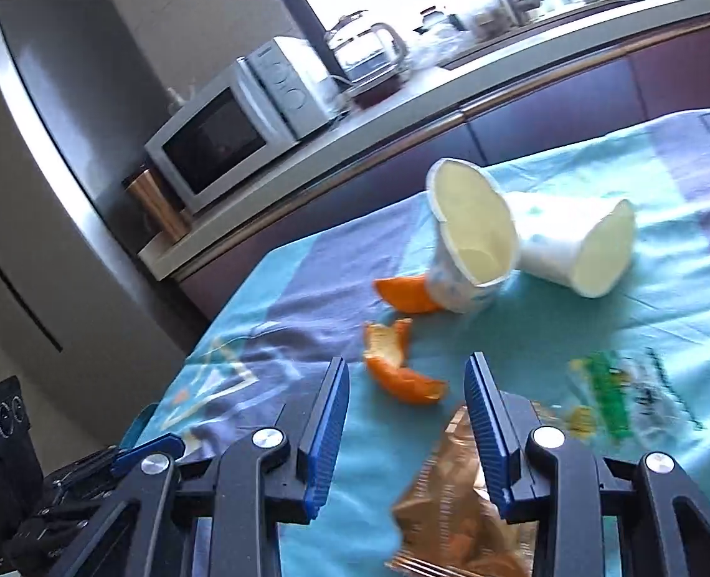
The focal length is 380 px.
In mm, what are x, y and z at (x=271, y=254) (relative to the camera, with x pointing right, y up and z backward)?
(-129, 51, -581)

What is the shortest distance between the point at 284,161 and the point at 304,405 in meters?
0.746

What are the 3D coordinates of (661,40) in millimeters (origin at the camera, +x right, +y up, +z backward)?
(536, 451, -409)

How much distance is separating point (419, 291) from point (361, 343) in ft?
0.208

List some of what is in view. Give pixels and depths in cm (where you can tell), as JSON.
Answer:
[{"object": "white cup", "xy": [582, 247], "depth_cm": 16.5}, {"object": "clear green-printed wrapper", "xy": [619, 397]}, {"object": "golden snack wrapper", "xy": [457, 521], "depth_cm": 12.0}, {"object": "dotted paper cup", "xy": [466, 241], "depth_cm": 19.1}]

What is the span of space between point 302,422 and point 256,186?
69.3 cm

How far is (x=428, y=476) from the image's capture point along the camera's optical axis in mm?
151

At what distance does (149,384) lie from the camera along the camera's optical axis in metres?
0.933

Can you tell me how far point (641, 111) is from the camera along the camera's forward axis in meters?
0.494

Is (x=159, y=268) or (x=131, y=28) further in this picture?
(x=131, y=28)

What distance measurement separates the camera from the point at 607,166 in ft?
0.887

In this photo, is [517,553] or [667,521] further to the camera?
[517,553]

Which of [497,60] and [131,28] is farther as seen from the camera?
[131,28]

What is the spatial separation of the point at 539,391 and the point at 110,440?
1594 mm

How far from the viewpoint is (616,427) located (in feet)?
0.417

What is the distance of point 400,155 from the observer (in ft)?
2.039

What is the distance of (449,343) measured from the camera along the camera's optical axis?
9.50 inches

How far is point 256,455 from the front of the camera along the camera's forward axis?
7.4 centimetres
